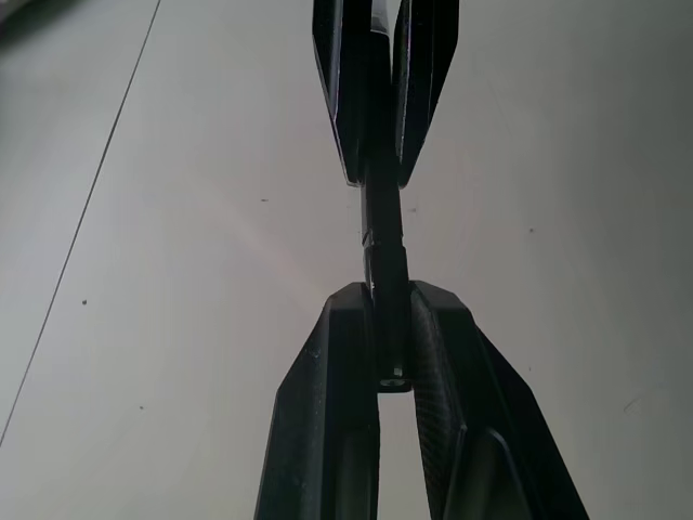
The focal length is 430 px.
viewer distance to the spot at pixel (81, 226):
22.9 cm
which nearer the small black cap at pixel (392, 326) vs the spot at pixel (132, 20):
The small black cap at pixel (392, 326)
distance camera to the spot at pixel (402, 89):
10.2 cm
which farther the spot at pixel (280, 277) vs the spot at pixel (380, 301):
The spot at pixel (280, 277)
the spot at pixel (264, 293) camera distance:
19.1 cm
